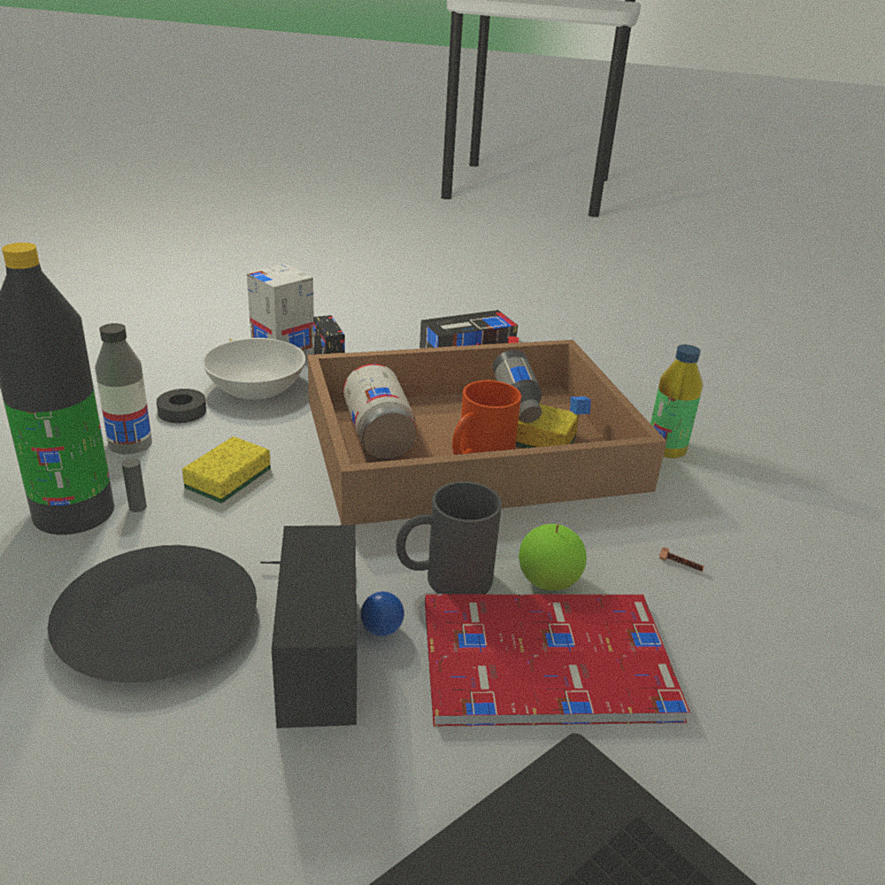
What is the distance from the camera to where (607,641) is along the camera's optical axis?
82.0 centimetres

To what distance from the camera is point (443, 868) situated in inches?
24.17

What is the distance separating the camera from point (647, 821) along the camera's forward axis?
65.6cm

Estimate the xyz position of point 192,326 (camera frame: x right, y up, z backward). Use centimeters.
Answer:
(-42.0, 19.6, -142.1)

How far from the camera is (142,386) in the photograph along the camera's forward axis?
41.50 inches

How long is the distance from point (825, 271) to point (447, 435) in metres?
1.152

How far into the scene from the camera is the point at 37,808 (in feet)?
2.130

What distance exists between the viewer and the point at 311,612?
714mm

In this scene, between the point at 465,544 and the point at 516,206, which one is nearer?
the point at 465,544

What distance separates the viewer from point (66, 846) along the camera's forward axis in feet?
2.048

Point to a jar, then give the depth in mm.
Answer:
[380,411], 1055 mm

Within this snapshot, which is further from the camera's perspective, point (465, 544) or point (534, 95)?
point (534, 95)

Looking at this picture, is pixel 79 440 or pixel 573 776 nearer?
pixel 573 776

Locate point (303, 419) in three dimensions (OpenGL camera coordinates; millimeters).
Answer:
(-193, 33, -1178)

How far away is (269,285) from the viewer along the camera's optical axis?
1.253 m

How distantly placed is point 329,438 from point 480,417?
187 mm

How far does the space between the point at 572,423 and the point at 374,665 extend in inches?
18.60

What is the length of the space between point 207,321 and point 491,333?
1.596 ft
